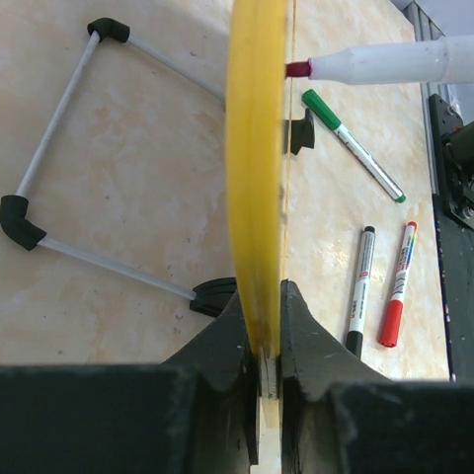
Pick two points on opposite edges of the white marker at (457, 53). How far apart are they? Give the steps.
Real size ≈ 1.0 cm
Endpoints: (456, 37), (459, 82)
Apparent size = √((459 − 456)² + (82 − 37)²) = 45 px
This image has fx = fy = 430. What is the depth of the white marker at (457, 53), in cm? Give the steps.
Distance = focal length × real size / apparent size = 430 × 1.0 / 45 = 9.6 cm
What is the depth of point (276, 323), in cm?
8.4
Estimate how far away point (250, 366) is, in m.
0.09
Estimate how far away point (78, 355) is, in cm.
19.0
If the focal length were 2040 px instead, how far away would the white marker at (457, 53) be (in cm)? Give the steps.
Distance = focal length × real size / apparent size = 2040 × 1.0 / 45 = 45.3 cm
